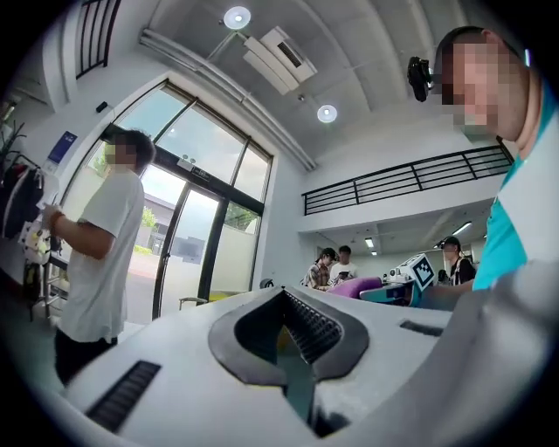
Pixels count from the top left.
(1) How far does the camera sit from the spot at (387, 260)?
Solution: That's 4878 mm.
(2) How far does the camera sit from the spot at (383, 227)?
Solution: That's 2908 mm.
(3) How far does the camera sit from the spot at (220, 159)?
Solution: That's 2497 mm.
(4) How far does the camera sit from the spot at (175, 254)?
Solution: That's 1663 mm.
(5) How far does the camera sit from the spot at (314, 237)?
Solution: That's 4176 mm.
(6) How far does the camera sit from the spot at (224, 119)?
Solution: That's 2582 mm.
